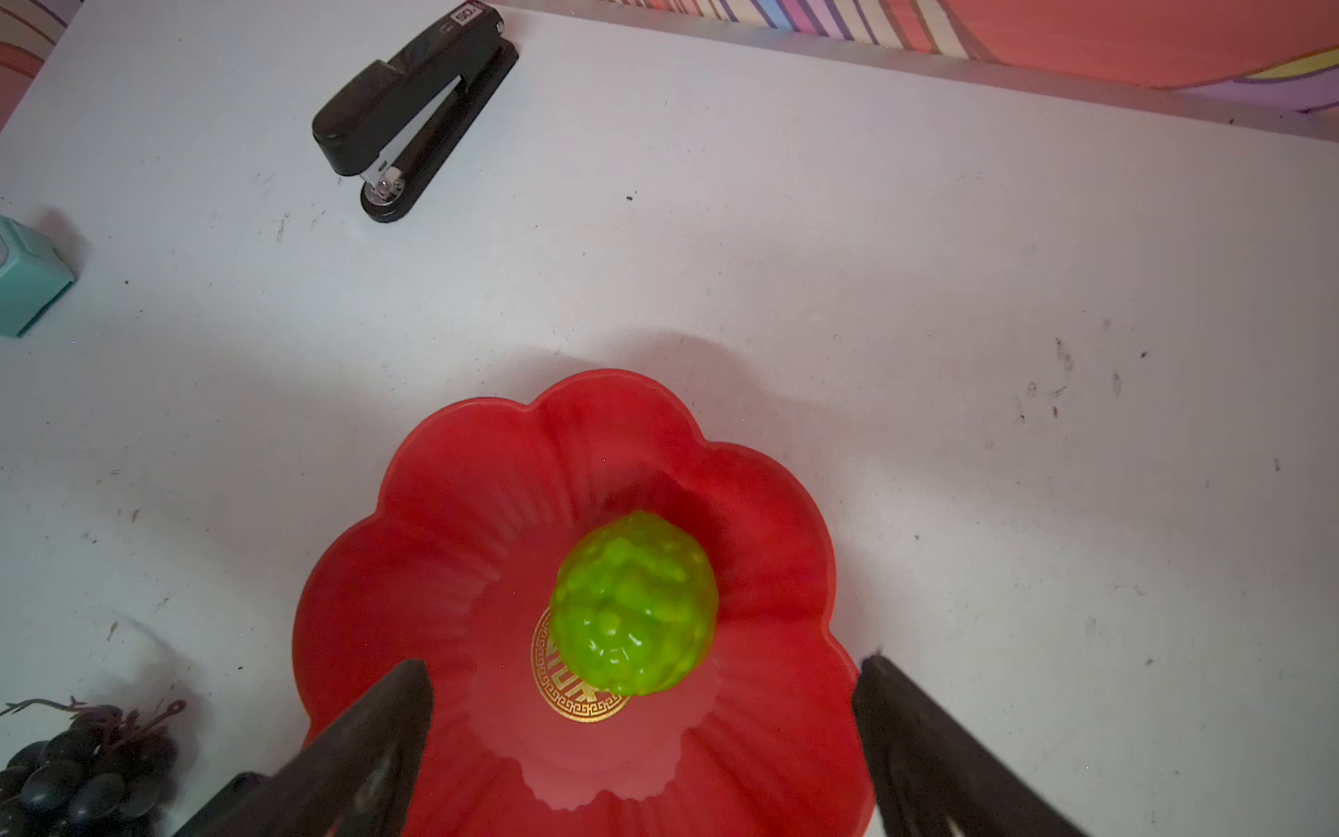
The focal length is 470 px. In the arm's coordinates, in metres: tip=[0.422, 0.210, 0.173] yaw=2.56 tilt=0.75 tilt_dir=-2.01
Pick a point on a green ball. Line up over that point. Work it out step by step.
Green ball: at (634, 602)
Going straight down, the gripper lands at: (669, 624)
Gap right in the image ≈ -0.013 m
Gap up in the image ≈ 0.007 m
Image right, in the arm's axes = (cos(yaw), sin(yaw)) = (cos(2.56), sin(2.56)) = (-0.836, 0.549)
Image up, in the arm's axes = (-sin(yaw), cos(yaw)) = (-0.549, -0.836)
Move = gap right × image right + gap up × image up = -0.013 × (-0.836, 0.549) + 0.007 × (-0.549, -0.836) = (0.007, -0.013) m
Target = tip + move = (0.422, 0.210) + (0.007, -0.013) = (0.429, 0.197) m
Length of the move = √(0.007² + (-0.013)²) = 0.015 m
Lined up to begin with (within 0.02 m)? 0.015 < 0.02, so yes
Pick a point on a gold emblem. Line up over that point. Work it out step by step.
Gold emblem: at (583, 704)
Going straight down, the gripper lands at: (669, 624)
Gap right in the image ≈ -0.050 m
Gap up in the image ≈ -0.045 m
Image right, in the arm's axes = (cos(yaw), sin(yaw)) = (cos(2.56), sin(2.56)) = (-0.836, 0.549)
Image up, in the arm's axes = (-sin(yaw), cos(yaw)) = (-0.549, -0.836)
Move = gap right × image right + gap up × image up = -0.050 × (-0.836, 0.549) + (-0.045) × (-0.549, -0.836) = (0.067, 0.010) m
Target = tip + move = (0.422, 0.210) + (0.067, 0.010) = (0.489, 0.220) m
Length of the move = √(0.067² + 0.010²) = 0.068 m
Lined up to begin with (within 0.02 m)? 0.068 ≥ 0.02, so no
